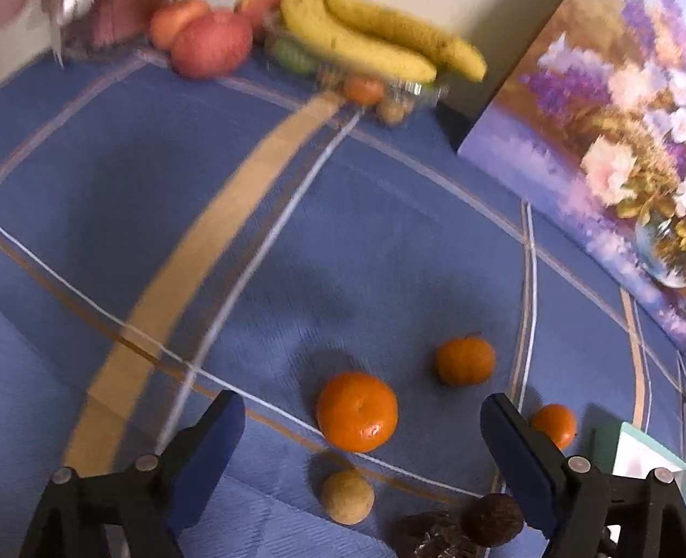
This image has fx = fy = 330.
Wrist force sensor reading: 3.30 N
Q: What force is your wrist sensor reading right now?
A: My wrist force sensor reads 3.30 N.
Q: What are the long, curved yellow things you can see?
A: They are bananas.
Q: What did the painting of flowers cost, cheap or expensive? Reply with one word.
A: Unknown
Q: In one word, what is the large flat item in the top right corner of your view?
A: Painting
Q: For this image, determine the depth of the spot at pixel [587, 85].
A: It's about 21 centimetres away.
